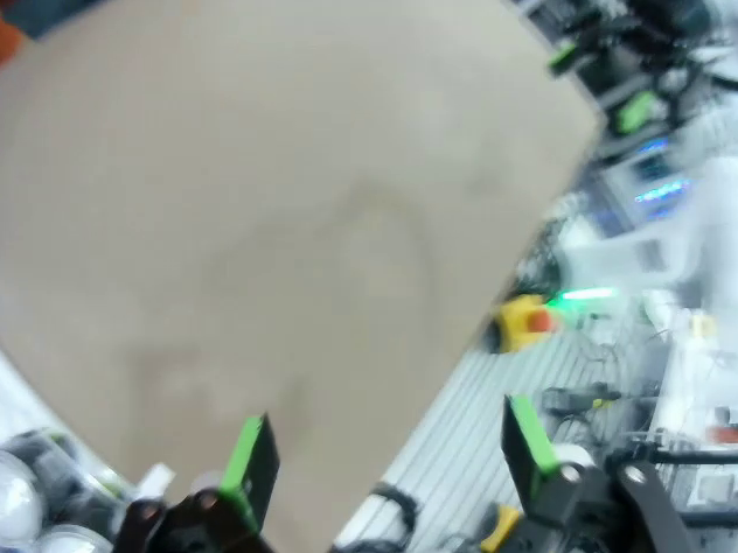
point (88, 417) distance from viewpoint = 28.3 cm.
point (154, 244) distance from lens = 34.1 cm.
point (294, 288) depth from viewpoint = 39.3 cm.
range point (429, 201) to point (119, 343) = 36.2 cm.
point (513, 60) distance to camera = 65.0 cm.
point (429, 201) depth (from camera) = 48.8 cm.
